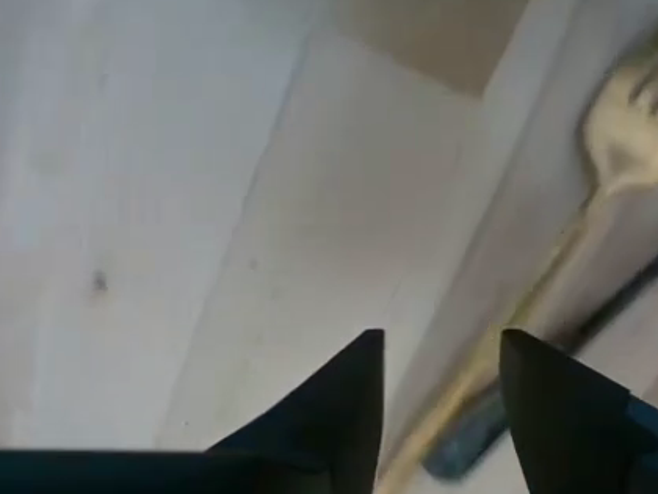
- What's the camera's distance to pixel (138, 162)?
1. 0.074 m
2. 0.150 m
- 2
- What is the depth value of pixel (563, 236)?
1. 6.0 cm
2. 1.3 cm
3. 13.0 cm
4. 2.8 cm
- 3
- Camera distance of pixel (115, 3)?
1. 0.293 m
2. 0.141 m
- 2
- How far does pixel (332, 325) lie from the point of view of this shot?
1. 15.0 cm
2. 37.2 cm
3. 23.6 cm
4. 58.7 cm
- 1
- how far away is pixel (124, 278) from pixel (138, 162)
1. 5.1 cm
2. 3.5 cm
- 2
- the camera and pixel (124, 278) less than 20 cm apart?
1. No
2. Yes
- 2
